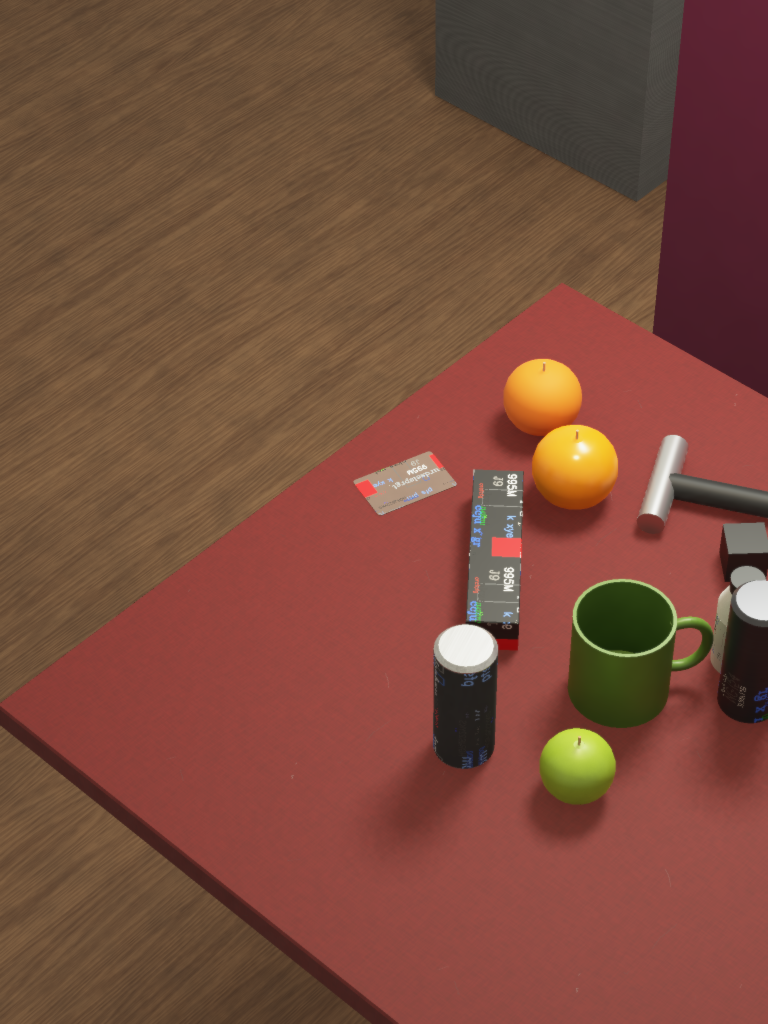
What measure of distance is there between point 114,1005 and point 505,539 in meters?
0.954

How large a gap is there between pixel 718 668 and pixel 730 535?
0.449 ft

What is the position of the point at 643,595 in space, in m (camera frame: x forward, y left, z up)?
(2.001, -0.225, -0.072)

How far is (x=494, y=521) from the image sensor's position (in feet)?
6.981

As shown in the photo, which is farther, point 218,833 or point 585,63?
point 585,63

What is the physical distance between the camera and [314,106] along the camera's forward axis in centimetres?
401.0

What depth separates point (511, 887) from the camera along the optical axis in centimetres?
188.8

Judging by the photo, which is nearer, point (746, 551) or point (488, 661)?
point (488, 661)

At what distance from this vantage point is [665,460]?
7.209 feet

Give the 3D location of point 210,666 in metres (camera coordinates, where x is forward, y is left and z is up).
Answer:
(2.058, 0.155, -0.138)

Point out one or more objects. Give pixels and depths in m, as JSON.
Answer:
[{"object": "card", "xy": [404, 483], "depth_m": 2.216}, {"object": "box", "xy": [496, 555], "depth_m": 2.098}]

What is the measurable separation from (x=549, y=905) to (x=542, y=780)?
0.111m

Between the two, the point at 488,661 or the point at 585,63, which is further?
the point at 585,63

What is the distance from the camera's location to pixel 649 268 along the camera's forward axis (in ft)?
12.118

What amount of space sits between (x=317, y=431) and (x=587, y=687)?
4.933ft

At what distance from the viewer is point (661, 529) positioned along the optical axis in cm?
215.9

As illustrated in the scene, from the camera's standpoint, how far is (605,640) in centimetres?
204.9

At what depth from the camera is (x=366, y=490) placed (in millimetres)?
2210
